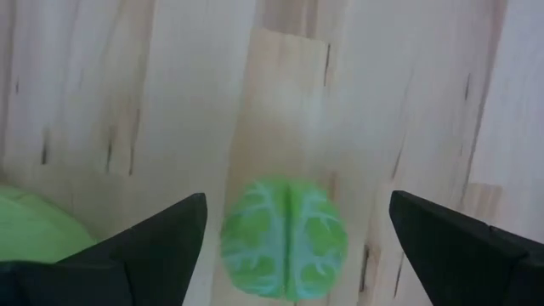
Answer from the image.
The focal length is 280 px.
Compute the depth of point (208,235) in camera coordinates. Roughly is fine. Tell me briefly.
I'd say 0.13m.
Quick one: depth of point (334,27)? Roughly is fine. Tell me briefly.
Estimated at 0.13m.
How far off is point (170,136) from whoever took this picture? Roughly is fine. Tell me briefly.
That's 0.13m.
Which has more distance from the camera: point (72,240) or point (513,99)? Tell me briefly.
Point (513,99) is further away.
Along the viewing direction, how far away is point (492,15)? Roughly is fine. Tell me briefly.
I'd estimate 0.15m.
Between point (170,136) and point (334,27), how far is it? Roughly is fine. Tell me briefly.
Close to 0.09m.
